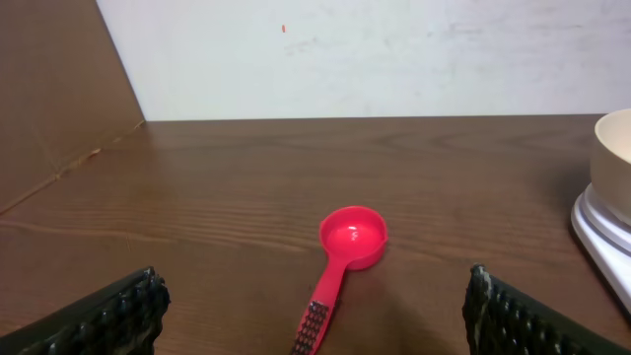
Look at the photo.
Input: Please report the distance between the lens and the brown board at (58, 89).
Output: 52.5 cm
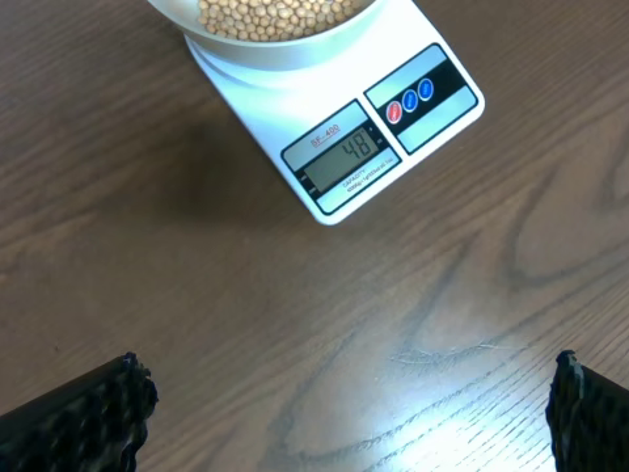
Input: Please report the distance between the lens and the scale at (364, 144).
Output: 29.7 cm
